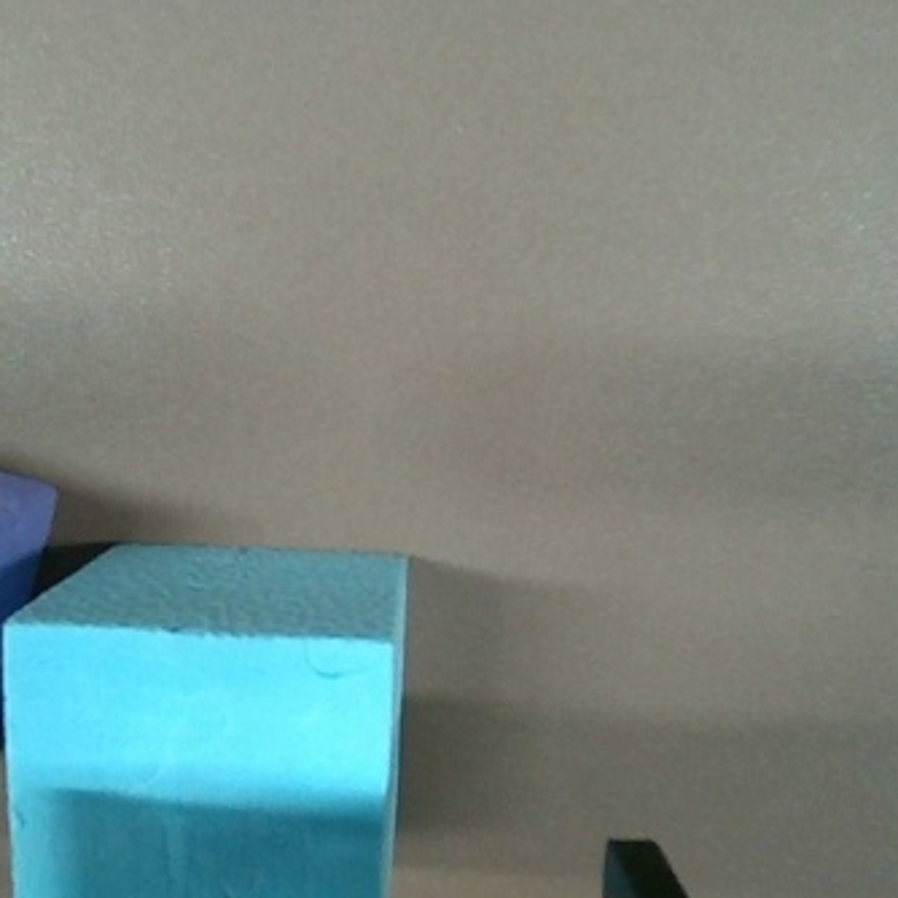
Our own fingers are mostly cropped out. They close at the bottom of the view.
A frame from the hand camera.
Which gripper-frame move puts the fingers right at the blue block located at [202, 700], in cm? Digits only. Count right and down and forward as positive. -1.3, -3.3, -0.7
